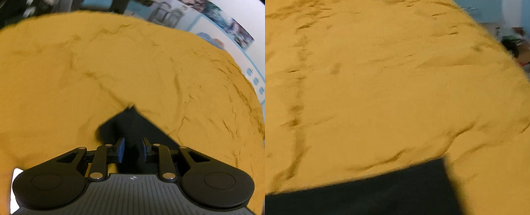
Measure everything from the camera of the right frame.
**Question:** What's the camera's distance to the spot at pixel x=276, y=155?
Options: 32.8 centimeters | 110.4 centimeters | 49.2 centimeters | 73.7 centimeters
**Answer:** 32.8 centimeters

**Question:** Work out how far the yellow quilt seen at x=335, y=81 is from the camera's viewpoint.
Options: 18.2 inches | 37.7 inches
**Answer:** 18.2 inches

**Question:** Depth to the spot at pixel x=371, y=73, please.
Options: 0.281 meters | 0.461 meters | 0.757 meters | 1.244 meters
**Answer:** 0.461 meters

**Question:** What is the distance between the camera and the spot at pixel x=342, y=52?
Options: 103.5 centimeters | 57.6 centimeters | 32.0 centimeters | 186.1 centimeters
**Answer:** 57.6 centimeters

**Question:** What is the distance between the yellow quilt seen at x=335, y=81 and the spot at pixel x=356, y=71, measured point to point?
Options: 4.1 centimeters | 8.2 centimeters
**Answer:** 4.1 centimeters

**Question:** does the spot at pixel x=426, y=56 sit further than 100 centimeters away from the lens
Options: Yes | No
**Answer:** No

